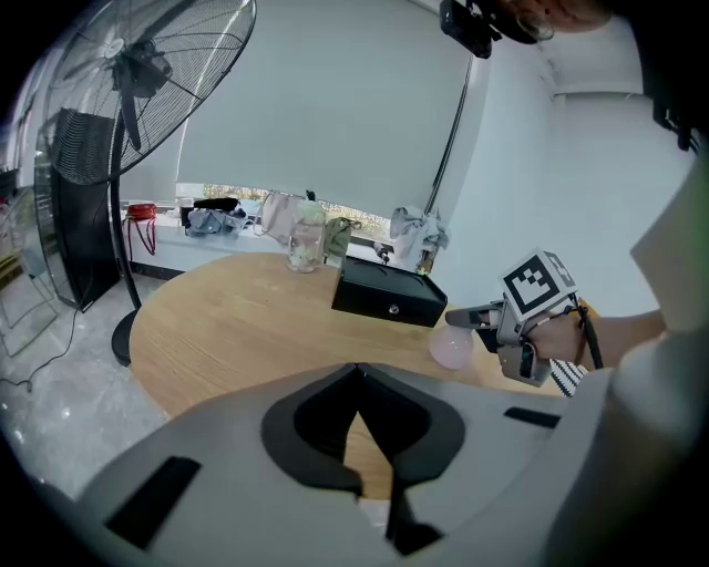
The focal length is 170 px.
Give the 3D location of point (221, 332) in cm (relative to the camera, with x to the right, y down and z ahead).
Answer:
(-19.5, 7.3, 20.3)

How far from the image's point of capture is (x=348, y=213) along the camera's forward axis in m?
1.100

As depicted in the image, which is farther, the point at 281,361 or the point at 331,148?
the point at 331,148

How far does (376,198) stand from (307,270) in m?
0.851

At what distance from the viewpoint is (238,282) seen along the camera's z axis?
1.049ft

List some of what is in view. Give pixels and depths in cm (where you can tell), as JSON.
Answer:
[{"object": "pink container", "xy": [452, 348], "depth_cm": 25.2}, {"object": "standing fan", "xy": [121, 79]}]

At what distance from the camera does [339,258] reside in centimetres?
89.2

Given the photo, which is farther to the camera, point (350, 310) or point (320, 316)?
point (350, 310)

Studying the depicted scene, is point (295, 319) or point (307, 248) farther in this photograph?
point (307, 248)

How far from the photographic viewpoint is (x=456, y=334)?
0.829ft

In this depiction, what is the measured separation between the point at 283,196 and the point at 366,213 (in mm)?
550

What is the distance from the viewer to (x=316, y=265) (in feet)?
1.583

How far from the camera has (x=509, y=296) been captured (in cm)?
16.8

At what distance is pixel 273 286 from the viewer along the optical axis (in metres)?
0.347

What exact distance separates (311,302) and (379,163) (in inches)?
40.67

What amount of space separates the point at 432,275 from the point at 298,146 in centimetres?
119.1

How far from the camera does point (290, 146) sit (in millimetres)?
779

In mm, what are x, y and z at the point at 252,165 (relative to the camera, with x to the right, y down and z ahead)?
(-598, -693, 775)
